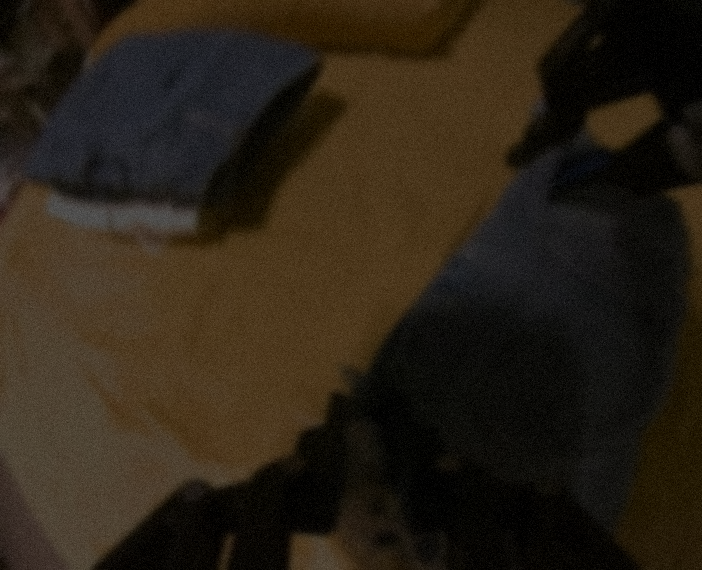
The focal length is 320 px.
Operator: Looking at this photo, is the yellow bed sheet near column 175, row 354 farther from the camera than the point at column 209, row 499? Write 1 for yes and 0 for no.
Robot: 1
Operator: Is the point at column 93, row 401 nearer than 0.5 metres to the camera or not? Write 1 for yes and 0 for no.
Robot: 1
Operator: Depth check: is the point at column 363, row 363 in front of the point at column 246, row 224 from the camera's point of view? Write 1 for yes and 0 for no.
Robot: 1
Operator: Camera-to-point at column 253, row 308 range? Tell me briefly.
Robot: Estimated at 0.226 metres.
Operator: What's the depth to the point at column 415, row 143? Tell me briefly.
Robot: Close to 0.283 metres.
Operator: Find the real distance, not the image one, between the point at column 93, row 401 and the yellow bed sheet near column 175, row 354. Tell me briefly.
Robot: Looks like 0.107 metres.
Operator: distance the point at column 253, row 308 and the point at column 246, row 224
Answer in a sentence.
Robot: I get 0.076 metres.
